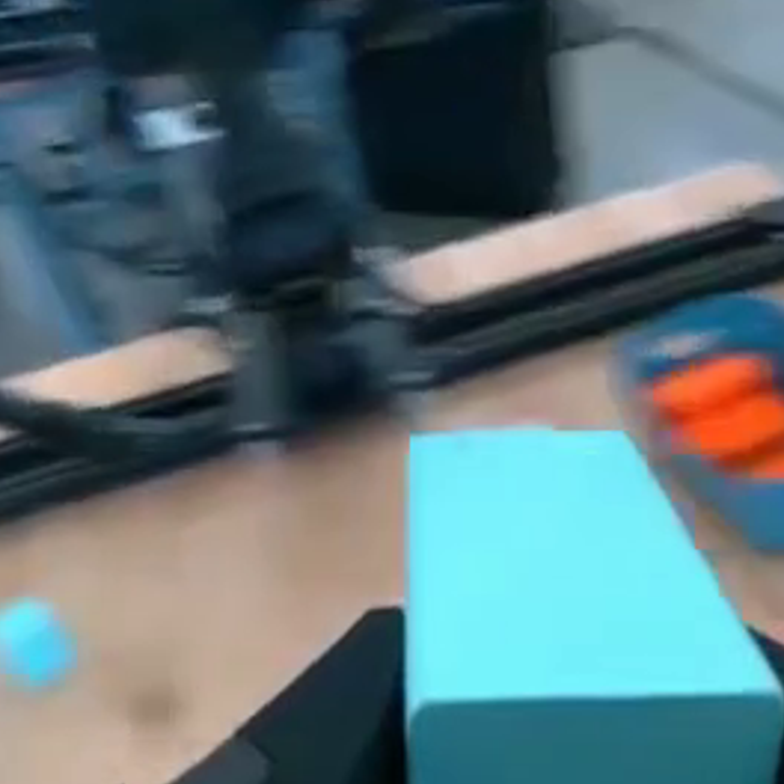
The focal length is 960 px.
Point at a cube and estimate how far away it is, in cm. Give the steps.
Location: (592, 690)
Edges: (408, 702), (782, 702)
Apparent size = 782 - 408 = 374 px
Real size ~ 3.1 cm
Distance from the camera = focal length * real size / apparent size = 960 * 3.1 / 374 = 8.0 cm
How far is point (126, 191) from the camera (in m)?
2.607
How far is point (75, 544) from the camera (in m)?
0.591
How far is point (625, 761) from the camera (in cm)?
8.0
